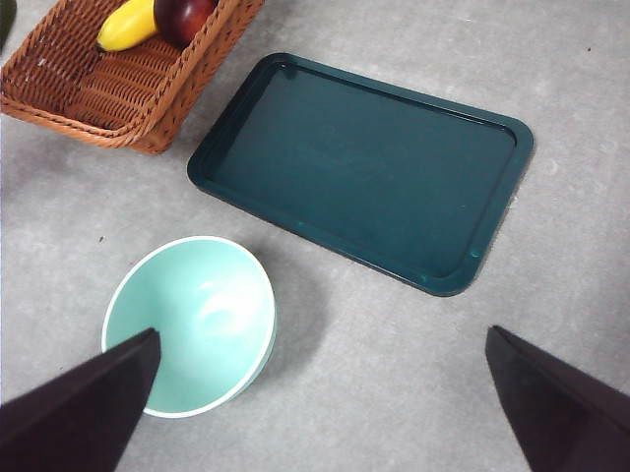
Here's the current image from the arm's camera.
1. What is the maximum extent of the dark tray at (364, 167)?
10.6 inches
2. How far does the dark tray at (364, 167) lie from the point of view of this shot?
14.7 inches
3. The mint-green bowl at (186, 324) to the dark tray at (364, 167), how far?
7.6 inches
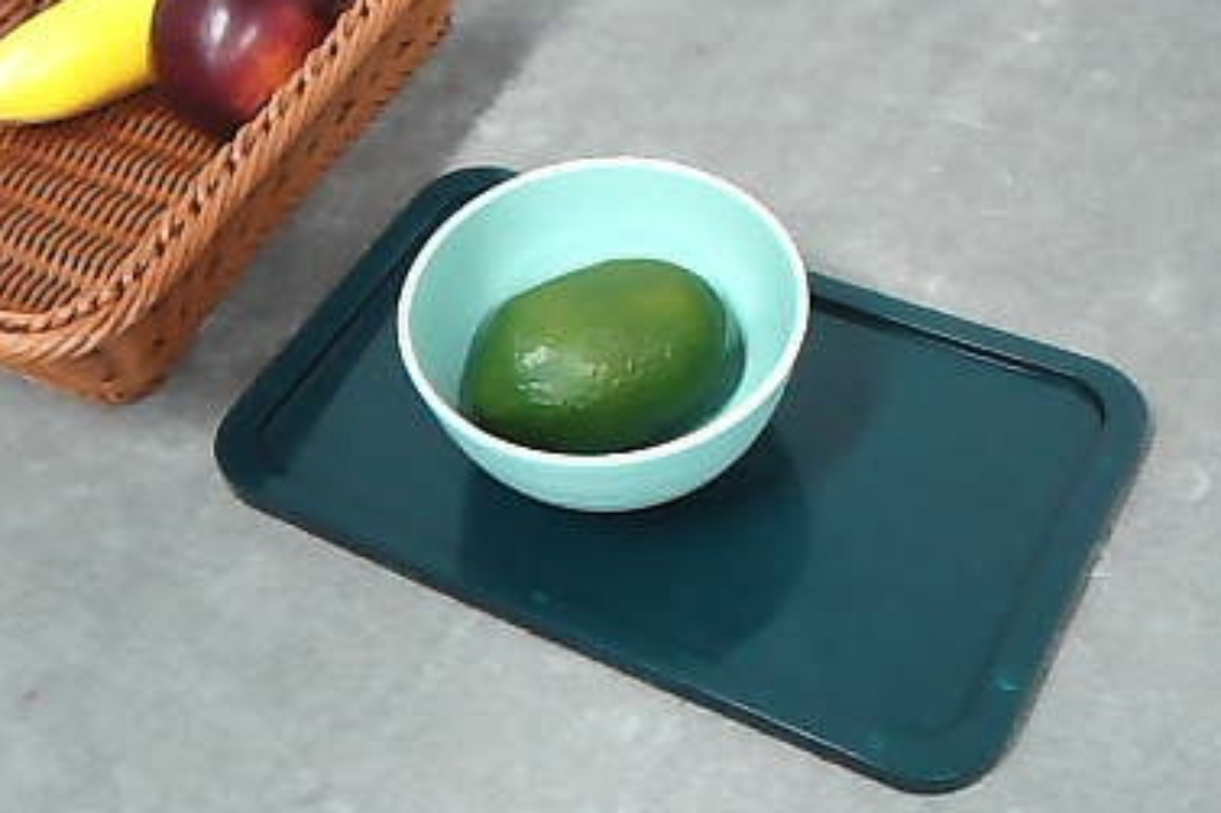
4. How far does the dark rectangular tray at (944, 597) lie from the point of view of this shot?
16.7 inches
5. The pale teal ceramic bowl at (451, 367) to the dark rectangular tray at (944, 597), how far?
6.3 inches
